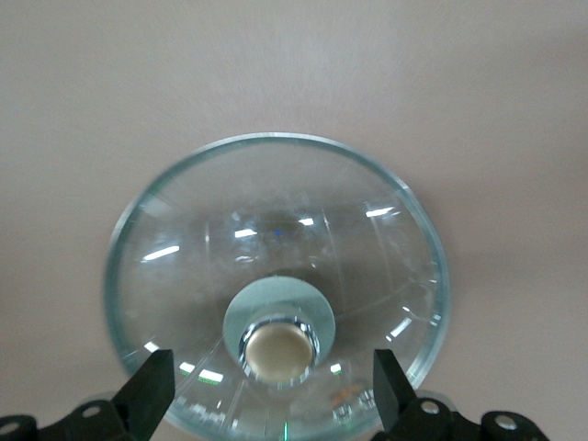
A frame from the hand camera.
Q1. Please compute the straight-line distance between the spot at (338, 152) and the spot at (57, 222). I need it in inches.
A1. 7.5 in

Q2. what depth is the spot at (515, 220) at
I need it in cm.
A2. 24.4 cm

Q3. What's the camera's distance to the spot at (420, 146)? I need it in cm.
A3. 23.0 cm

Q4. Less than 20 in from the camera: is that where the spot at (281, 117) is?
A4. Yes

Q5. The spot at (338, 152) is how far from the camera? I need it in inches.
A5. 9.0 in

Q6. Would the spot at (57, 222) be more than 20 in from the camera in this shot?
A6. No

